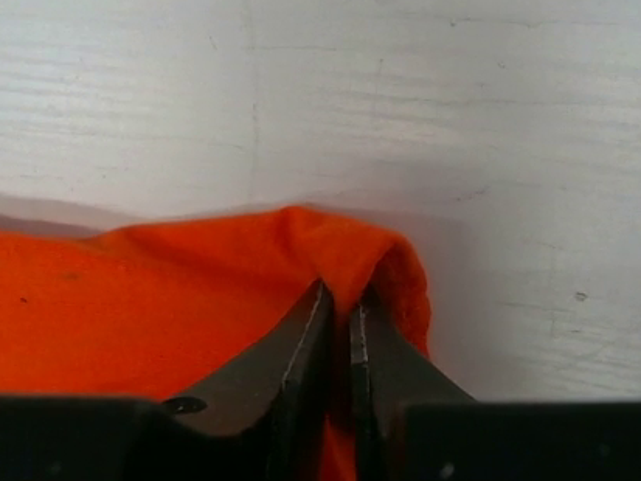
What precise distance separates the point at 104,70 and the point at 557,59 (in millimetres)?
110

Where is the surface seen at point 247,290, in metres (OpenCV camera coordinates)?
(-0.018, 0.013, 0.156)

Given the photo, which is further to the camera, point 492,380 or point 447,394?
point 492,380

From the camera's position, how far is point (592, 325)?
0.138 m

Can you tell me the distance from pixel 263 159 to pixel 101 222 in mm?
50

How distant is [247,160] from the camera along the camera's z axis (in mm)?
152

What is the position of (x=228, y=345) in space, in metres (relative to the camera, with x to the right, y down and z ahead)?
(-0.023, 0.027, 0.159)

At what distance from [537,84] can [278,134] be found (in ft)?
0.202

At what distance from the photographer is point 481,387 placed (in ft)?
0.490

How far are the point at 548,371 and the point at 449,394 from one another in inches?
2.95

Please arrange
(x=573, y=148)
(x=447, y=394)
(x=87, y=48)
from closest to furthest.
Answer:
1. (x=447, y=394)
2. (x=573, y=148)
3. (x=87, y=48)

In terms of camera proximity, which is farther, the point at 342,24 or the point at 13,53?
the point at 13,53

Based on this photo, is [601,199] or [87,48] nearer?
[601,199]

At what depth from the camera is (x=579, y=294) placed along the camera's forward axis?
0.138 m

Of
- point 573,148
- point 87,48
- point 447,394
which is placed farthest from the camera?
point 87,48

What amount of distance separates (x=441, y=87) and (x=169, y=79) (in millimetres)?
67

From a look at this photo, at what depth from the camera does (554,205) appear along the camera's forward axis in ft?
0.442

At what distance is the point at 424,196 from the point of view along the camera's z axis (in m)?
0.142

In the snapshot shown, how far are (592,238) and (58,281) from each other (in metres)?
0.136

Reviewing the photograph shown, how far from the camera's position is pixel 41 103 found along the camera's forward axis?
164mm

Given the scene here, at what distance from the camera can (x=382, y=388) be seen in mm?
82

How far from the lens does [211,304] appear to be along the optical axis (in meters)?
0.158

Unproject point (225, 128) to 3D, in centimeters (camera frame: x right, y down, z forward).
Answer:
(-2.3, -2.8, 15.2)
